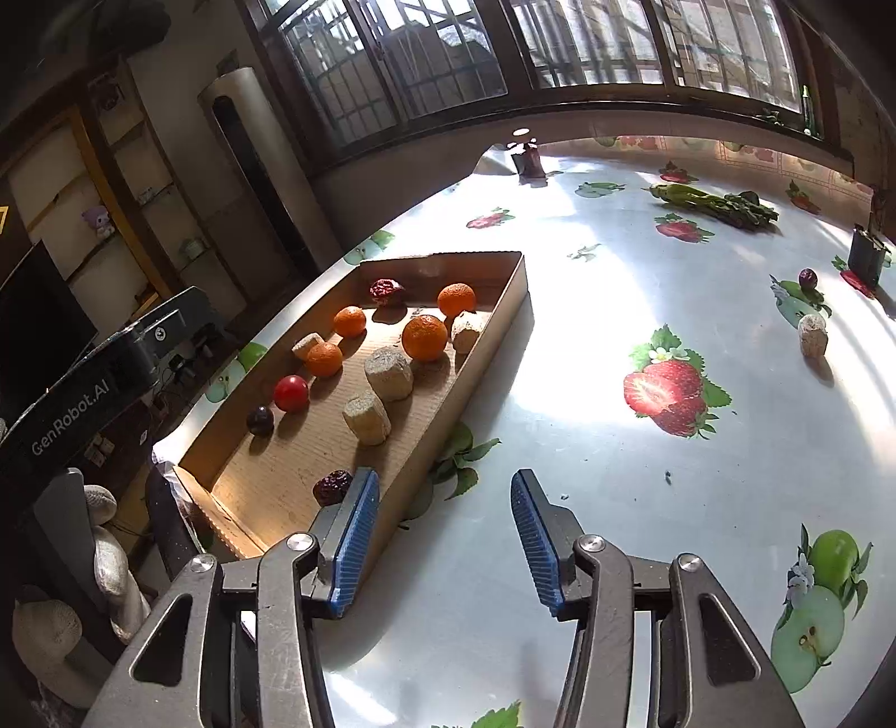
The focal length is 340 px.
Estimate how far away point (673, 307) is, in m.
0.226
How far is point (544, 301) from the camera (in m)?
0.281
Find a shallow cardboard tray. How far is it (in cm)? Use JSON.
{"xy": [482, 359], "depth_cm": 23.1}
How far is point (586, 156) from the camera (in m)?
0.537
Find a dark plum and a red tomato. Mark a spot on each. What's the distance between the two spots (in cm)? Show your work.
Dark plum: pixel (261, 420), depth ≈ 26.5 cm
Red tomato: pixel (292, 392), depth ≈ 26.7 cm
Offset in the image plane ≈ 3.9 cm
Depth offset = 26.7 − 26.5 = 0.2 cm
Distance = √(offset in the image plane² + depth offset²) = √(3.9² + 0.2²) = 3.9 cm
